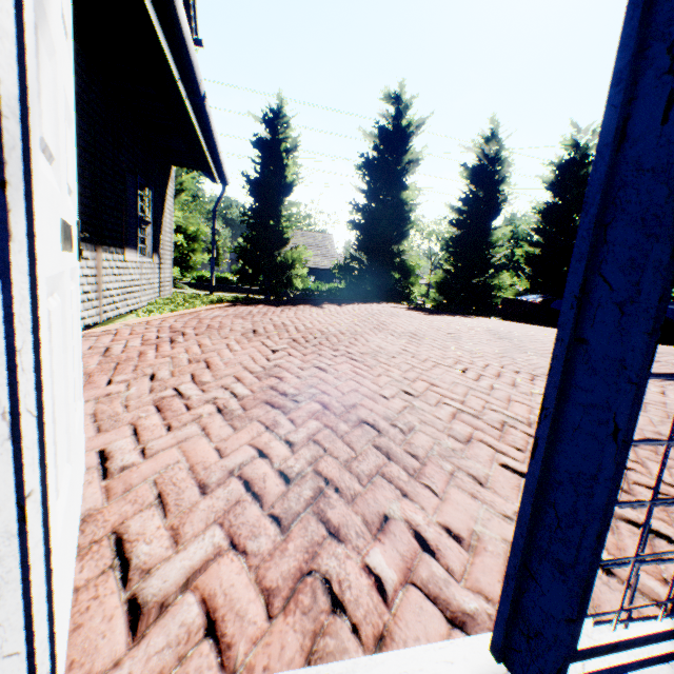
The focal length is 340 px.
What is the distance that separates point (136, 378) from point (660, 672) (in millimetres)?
3546

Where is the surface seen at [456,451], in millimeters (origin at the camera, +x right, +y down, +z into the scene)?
(825, 789, 2326)

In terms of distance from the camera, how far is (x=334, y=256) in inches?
1537

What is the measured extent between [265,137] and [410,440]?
16031mm

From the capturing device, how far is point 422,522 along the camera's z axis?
162 cm

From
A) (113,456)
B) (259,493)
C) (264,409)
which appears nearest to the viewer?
(259,493)

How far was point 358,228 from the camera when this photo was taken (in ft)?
54.1

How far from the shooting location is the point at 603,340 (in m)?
0.73

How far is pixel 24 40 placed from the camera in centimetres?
52

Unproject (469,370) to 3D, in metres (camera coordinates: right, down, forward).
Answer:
(1.76, 0.44, 4.48)

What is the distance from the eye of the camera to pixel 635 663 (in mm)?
956

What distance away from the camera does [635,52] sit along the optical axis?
2.25ft

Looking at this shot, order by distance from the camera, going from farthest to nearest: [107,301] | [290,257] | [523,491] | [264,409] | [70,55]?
1. [290,257]
2. [107,301]
3. [264,409]
4. [70,55]
5. [523,491]

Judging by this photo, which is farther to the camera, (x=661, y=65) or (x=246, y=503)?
(x=246, y=503)

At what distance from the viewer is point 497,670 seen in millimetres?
926

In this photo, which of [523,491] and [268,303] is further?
[268,303]

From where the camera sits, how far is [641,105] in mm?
680

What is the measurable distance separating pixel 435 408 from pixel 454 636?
2.04 meters

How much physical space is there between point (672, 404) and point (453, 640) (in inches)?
175

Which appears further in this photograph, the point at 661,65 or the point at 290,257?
the point at 290,257

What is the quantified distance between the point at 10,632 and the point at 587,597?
48.5 inches

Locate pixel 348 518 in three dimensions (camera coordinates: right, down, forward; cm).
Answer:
(5, 86, 160)

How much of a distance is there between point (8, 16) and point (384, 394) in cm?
314
